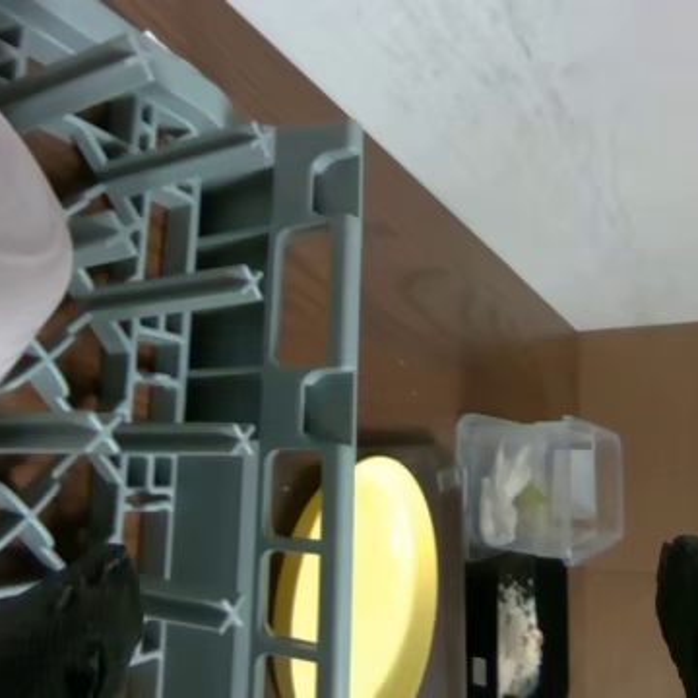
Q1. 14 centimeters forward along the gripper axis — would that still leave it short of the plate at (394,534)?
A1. Yes

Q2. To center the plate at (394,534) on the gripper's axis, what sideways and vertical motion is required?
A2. 0.1 centimeters to the right; 26.0 centimeters down

